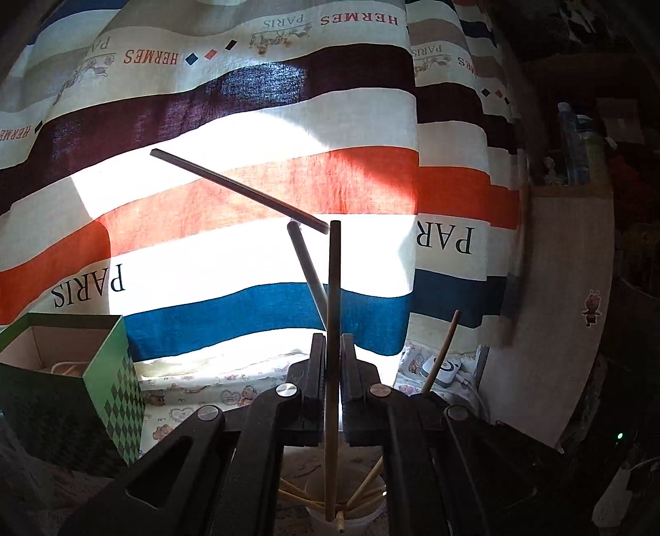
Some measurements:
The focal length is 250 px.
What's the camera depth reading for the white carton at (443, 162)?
I can't tell, because I don't see any white carton.
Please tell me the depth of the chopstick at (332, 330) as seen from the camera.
0.102 metres
